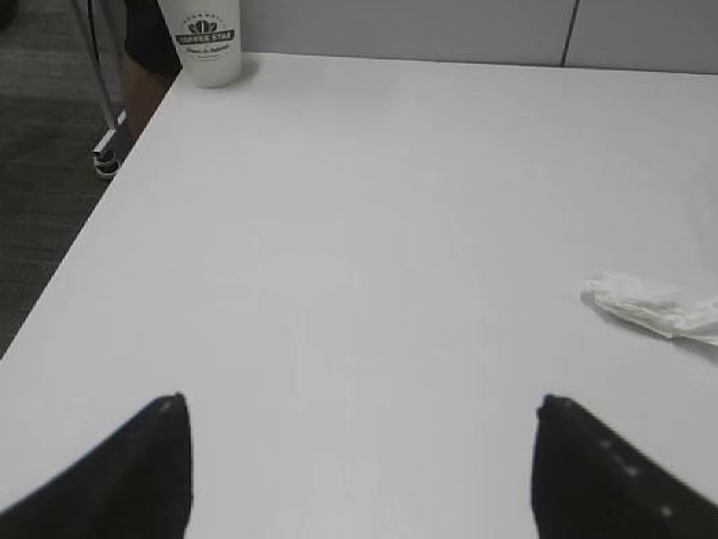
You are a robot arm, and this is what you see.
Prompt: quick check: pixel column 478, row 335 or pixel column 382, row 87 closer to cam?
a: pixel column 478, row 335
b: pixel column 382, row 87
Response: a: pixel column 478, row 335

Prompt: How far back from the lens is pixel column 386, row 360?
a: 36.3 inches
b: 7.9 inches
c: 16.9 inches
Response: c: 16.9 inches

Prompt: Camera-to-pixel column 613, row 314 range?
a: 26.6 inches
b: 18.0 inches
Response: b: 18.0 inches

Prompt: Compute the depth of pixel column 184, row 145 in camera coordinates.
a: 36.2 inches
b: 23.2 inches
Response: b: 23.2 inches

Prompt: Where along the depth axis is pixel column 340, row 42, counting from the camera?
a: 26.8 inches
b: 82.2 inches
c: 38.9 inches
d: 56.6 inches
Response: a: 26.8 inches

Prompt: Please estimate how far pixel column 340, row 42 lies from pixel column 382, row 87.
a: 2.8 inches
b: 1.3 inches
Response: a: 2.8 inches

Prompt: How far do you reckon pixel column 613, row 314 is from pixel column 386, row 360?
a: 44.2 inches
b: 6.3 inches
c: 23.0 inches
d: 12.0 inches
Response: b: 6.3 inches

